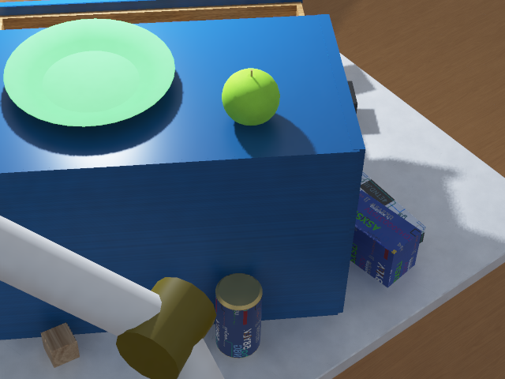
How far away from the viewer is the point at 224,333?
145.1 cm

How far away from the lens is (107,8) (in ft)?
5.119

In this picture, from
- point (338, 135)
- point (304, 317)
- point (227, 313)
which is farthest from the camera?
point (304, 317)

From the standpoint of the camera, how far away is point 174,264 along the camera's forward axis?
56.01 inches

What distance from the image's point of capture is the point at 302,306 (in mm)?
1523

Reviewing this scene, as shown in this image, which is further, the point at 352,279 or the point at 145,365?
the point at 352,279

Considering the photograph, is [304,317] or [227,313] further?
[304,317]

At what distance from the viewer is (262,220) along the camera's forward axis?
1.377 metres

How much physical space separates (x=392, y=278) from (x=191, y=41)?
1.573ft

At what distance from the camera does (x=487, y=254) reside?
5.378ft

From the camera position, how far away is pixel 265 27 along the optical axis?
4.869 feet

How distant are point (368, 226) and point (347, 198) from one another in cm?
21.3

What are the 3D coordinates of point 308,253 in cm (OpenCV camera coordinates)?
(7.8, 9.0, 143.6)

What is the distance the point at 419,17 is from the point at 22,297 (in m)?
2.177

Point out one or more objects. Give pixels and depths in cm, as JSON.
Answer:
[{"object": "box", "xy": [383, 241], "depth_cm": 154.5}, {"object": "can", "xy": [238, 315], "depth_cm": 141.0}]

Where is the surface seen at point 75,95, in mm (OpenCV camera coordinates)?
(-237, -126, 1362)

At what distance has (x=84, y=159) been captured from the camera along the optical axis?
4.209ft

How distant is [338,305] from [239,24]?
1.449ft
